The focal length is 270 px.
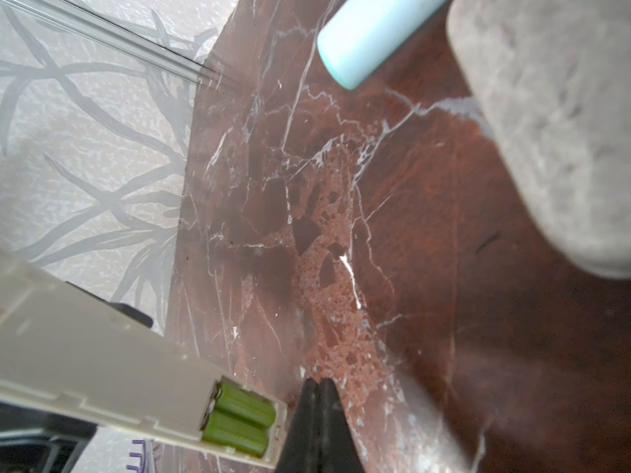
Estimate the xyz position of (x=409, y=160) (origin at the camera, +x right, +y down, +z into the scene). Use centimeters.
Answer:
(3.9, -2.9, 11.0)

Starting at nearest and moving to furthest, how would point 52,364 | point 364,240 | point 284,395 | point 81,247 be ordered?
point 52,364, point 364,240, point 284,395, point 81,247

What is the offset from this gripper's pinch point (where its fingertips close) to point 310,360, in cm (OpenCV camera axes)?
(-0.1, 1.3, 5.4)

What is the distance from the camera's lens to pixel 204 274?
340 mm

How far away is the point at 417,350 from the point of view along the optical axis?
9.8 cm

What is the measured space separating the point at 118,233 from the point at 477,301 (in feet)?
2.165

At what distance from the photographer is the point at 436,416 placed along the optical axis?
9.0 cm

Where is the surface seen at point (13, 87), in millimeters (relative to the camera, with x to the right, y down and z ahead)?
(-513, -238, 453)

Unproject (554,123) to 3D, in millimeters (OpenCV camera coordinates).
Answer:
(41, -18, 46)

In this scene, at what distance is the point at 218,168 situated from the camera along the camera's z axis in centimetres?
34.1

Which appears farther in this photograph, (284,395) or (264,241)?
(264,241)

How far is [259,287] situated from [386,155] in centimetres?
13.8

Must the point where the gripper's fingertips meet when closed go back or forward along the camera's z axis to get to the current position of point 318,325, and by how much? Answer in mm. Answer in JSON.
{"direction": "forward", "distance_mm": 51}

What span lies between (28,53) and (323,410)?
0.714 m

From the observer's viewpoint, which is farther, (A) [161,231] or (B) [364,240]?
(A) [161,231]

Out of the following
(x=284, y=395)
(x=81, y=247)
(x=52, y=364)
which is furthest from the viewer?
(x=81, y=247)

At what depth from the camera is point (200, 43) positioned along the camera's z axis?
52.0 centimetres

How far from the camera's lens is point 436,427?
0.089 m

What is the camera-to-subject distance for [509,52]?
5.2cm

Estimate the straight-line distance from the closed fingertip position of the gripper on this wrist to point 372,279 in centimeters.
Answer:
4.9

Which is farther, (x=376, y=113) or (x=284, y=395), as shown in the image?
(x=284, y=395)

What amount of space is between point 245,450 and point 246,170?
0.209 meters

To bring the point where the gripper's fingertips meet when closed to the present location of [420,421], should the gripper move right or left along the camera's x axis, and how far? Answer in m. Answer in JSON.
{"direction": "right", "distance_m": 0.038}

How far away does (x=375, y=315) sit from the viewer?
0.115 meters

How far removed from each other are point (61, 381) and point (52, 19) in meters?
0.670

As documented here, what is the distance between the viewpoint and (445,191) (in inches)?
3.77
